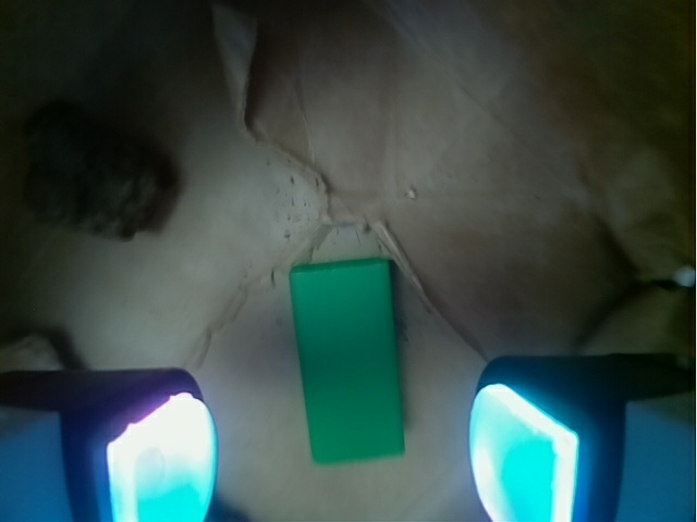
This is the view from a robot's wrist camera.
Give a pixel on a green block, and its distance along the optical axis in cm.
(349, 362), 10.5 cm
